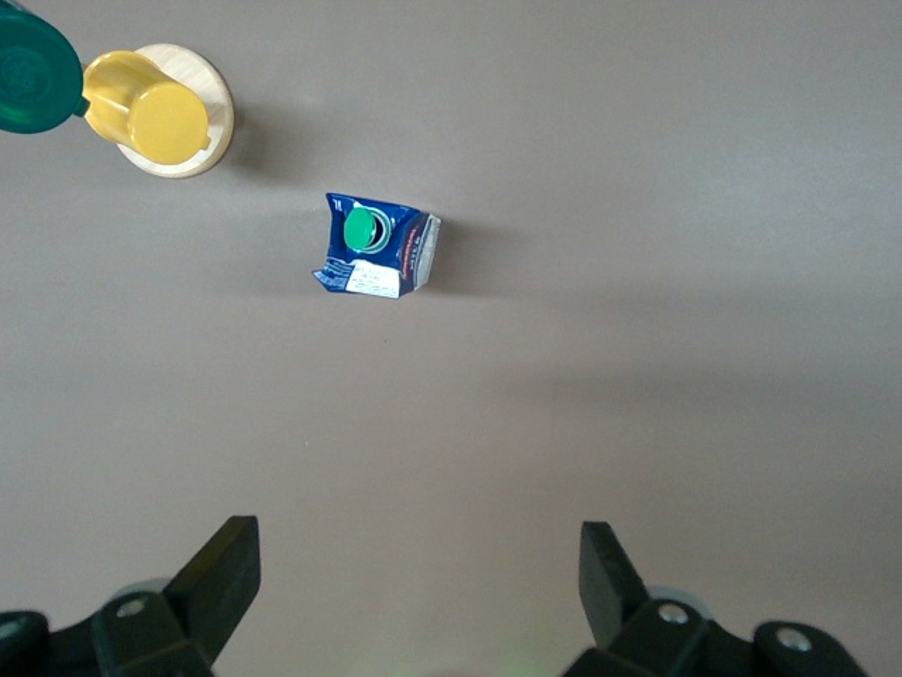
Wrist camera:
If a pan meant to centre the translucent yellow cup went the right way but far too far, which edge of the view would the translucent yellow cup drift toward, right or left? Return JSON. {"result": "right"}
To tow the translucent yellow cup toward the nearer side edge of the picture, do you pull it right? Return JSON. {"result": "no"}
